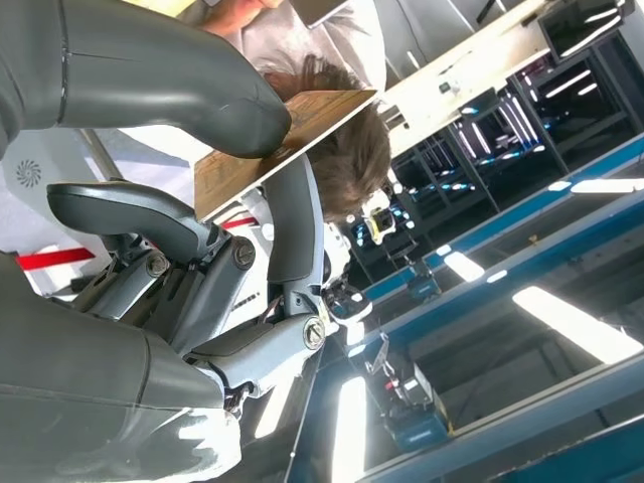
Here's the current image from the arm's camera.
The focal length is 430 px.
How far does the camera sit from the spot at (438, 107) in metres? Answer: ~2.76 m
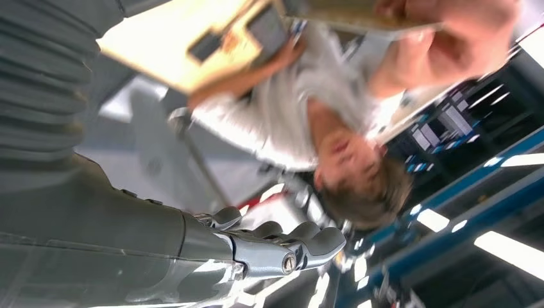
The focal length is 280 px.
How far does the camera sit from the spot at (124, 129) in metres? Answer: ~1.87 m
